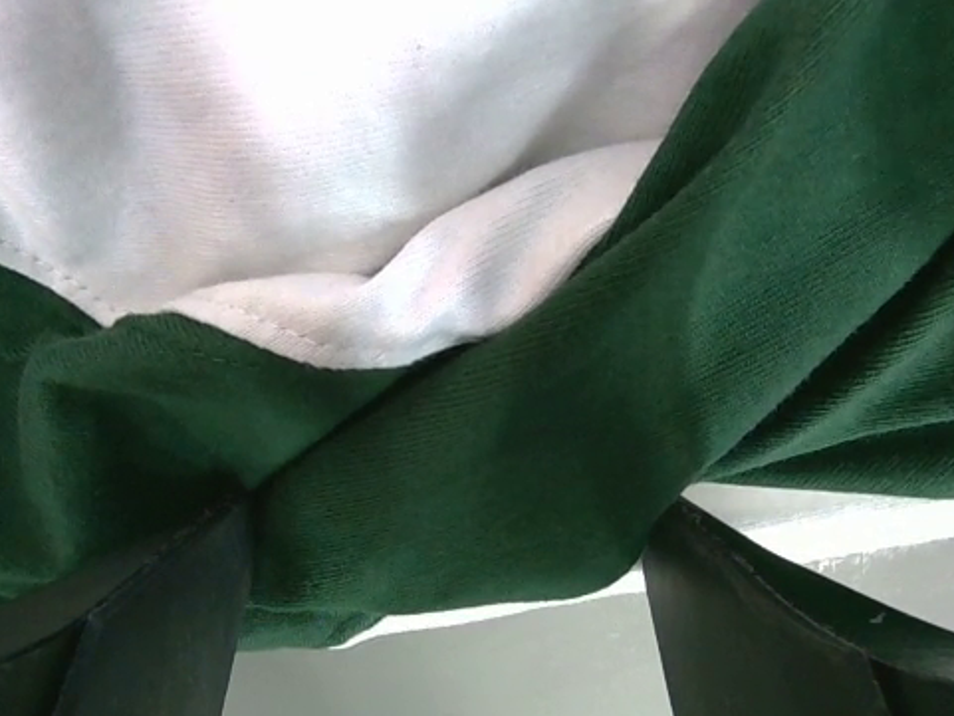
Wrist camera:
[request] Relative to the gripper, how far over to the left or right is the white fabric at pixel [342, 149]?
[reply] For the fingers to line up with the white fabric at pixel [342, 149], the hand should shift 1.3 centimetres to the left.
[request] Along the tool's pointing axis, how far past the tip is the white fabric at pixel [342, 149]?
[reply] Ignoring sideways offset, the white fabric at pixel [342, 149] is ahead of the fingertips along the approach axis by 0.8 centimetres.
